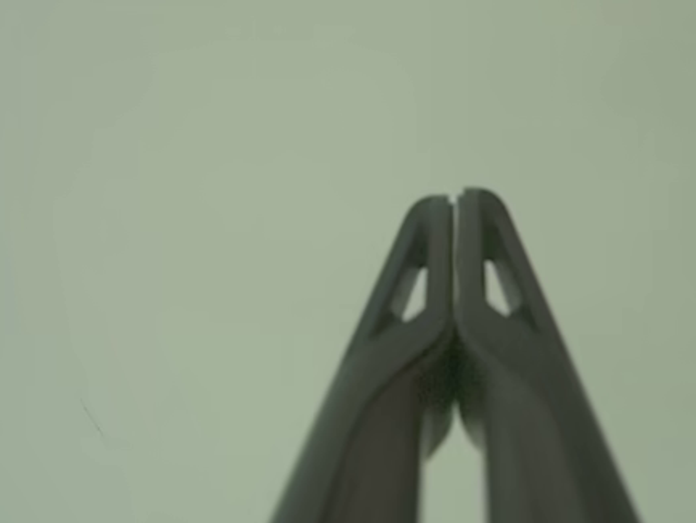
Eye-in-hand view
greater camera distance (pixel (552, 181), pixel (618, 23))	Pixel (552, 181).
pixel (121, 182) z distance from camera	585 mm.
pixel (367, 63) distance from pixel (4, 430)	439 mm.
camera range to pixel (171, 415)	713 mm.
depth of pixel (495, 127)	587 mm.
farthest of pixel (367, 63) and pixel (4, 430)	Pixel (4, 430).
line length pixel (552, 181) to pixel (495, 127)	73 mm.
